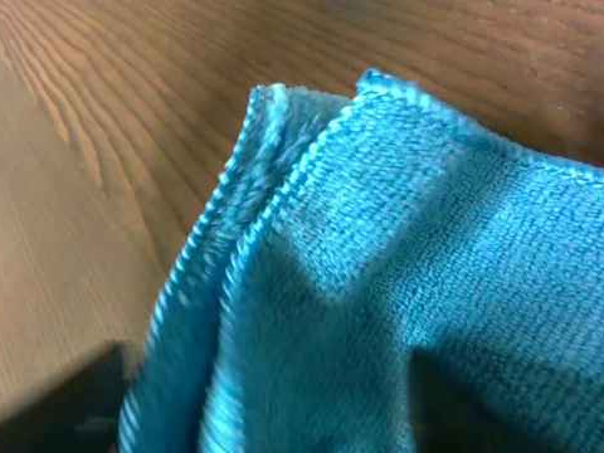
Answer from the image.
the surface at [427, 166] distance from viewpoint (centimetres): 11.8
range offset the surface at [169, 174] behind the surface at [317, 291] (centimetres): 8.4
closer to viewer the surface at [67, 155] vs the surface at [118, 183]: surface at [118, 183]
depth reading for the surface at [52, 240] (centimetres): 24.3
